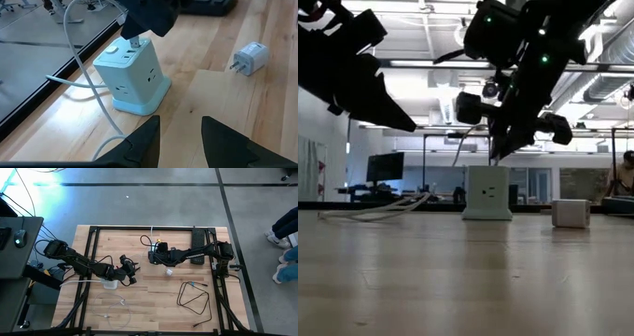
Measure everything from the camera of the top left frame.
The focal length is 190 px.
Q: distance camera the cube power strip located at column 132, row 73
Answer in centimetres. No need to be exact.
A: About 25 cm.
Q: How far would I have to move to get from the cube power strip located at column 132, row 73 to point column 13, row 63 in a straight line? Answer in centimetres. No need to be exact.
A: About 347 cm.
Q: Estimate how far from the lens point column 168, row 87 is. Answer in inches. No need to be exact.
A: About 12 in.
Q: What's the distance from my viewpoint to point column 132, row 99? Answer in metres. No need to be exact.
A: About 0.28 m.
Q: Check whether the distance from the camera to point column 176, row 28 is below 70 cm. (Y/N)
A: Y.
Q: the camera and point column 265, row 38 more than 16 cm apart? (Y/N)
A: Y.
